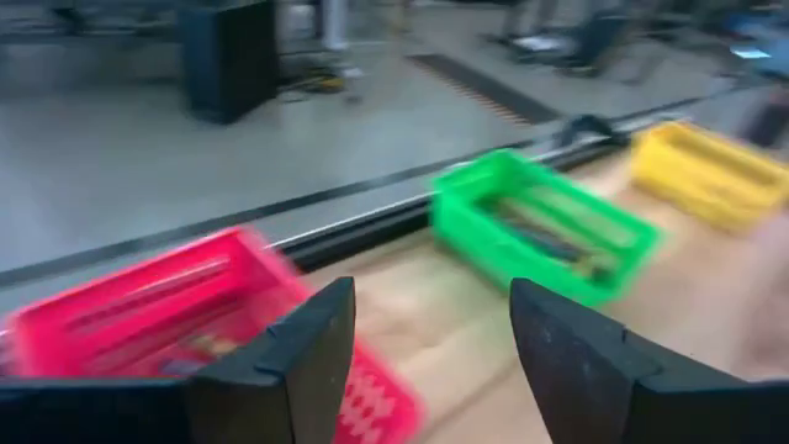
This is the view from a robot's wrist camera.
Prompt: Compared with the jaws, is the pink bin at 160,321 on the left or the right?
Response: Left

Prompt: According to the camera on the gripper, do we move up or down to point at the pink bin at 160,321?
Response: Down

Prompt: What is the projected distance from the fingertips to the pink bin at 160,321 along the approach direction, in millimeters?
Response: 93 mm

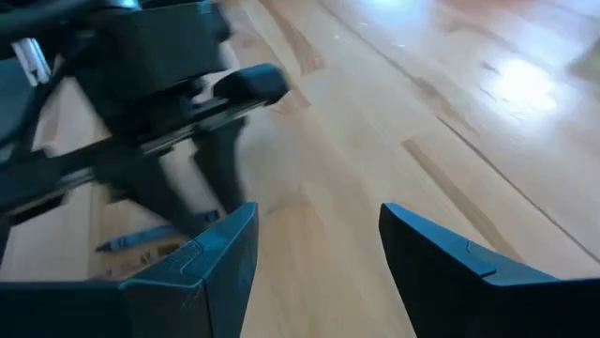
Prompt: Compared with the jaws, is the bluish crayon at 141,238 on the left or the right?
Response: Left

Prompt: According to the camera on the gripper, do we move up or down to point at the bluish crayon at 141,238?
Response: Down

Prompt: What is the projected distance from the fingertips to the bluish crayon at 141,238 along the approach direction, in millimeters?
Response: 96 mm

